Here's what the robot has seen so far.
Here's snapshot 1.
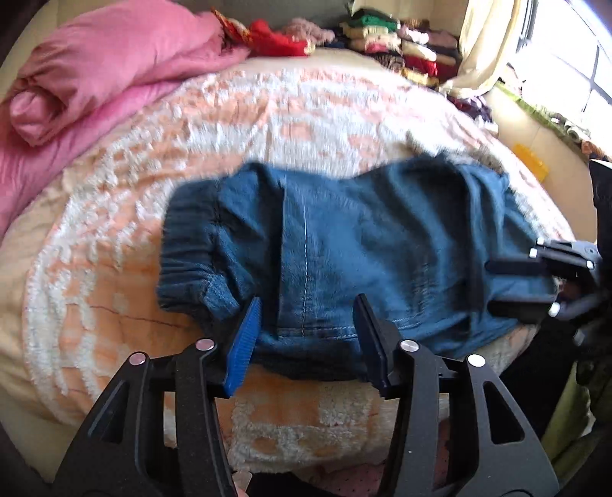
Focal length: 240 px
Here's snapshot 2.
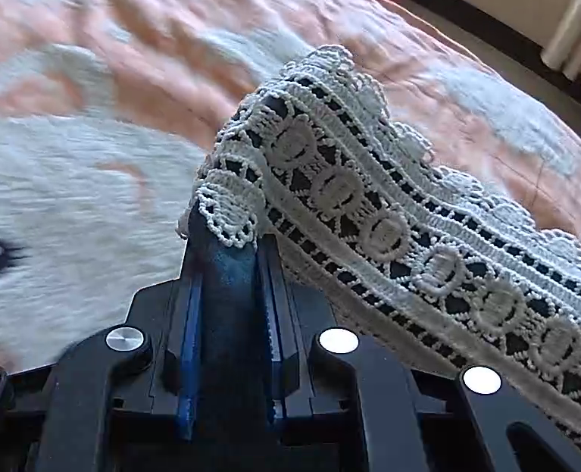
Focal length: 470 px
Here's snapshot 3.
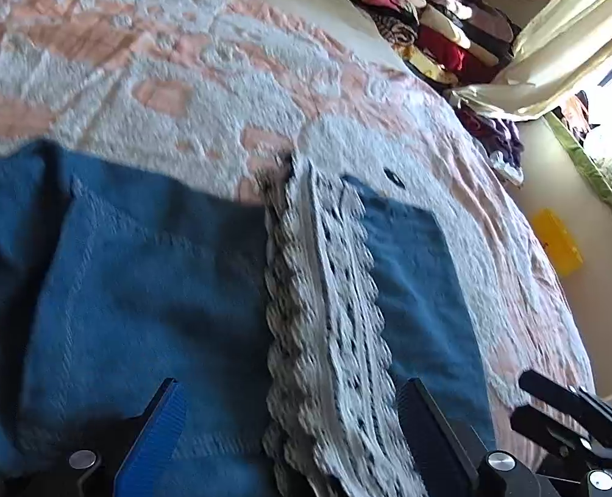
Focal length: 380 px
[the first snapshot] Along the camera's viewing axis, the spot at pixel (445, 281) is 16.0 centimeters out.
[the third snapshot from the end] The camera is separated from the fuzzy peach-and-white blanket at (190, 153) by 24.7 centimeters.
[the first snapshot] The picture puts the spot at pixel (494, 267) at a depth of 14.6 centimeters.
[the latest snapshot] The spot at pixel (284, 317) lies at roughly 17.1 centimeters from the camera.
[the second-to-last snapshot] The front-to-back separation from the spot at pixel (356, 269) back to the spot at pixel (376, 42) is 24.7 centimeters.
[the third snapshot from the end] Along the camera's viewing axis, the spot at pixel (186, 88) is 42.7 centimeters out.
